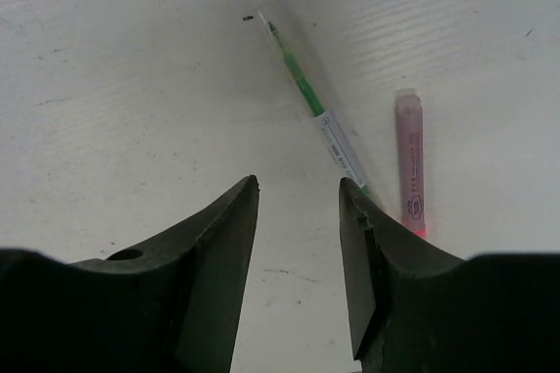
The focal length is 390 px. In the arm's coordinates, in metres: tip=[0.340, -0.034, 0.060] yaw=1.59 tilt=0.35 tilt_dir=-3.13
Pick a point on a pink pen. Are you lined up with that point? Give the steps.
Pink pen: pixel (407, 103)
Where the gripper would land: (300, 128)
Error right in the image ≈ 0.049 m
Error up in the image ≈ 0.016 m
Image right, in the arm's axes = (cos(yaw), sin(yaw)) = (cos(1.59), sin(1.59)) = (-0.019, 1.000)
Image up, in the arm's axes = (-sin(yaw), cos(yaw)) = (-1.000, -0.019)
Move = error right · image right + error up · image up = 0.049 · (-0.019, 1.000) + 0.016 · (-1.000, -0.019) = (-0.017, 0.049) m
New position = tip + move = (0.340, -0.034) + (-0.017, 0.049) = (0.323, 0.015) m
Distance to move = √((-0.017)² + 0.049²) = 0.052 m
Lined up (within 0.02 m)? 0.052 ≥ 0.02, so no
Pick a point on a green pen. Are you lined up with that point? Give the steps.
Green pen: pixel (336, 142)
Where the gripper would land: (300, 128)
Error right in the image ≈ 0.018 m
Error up in the image ≈ -0.008 m
Image right, in the arm's axes = (cos(yaw), sin(yaw)) = (cos(1.59), sin(1.59)) = (-0.019, 1.000)
Image up, in the arm's axes = (-sin(yaw), cos(yaw)) = (-1.000, -0.019)
Move = error right · image right + error up · image up = 0.018 · (-0.019, 1.000) + (-0.008) · (-1.000, -0.019) = (0.008, 0.018) m
New position = tip + move = (0.340, -0.034) + (0.008, 0.018) = (0.348, -0.016) m
Distance to move = √(0.008² + 0.018²) = 0.01970 m
Lined up (within 0.02 m)? 0.01970 < 0.02, so yes
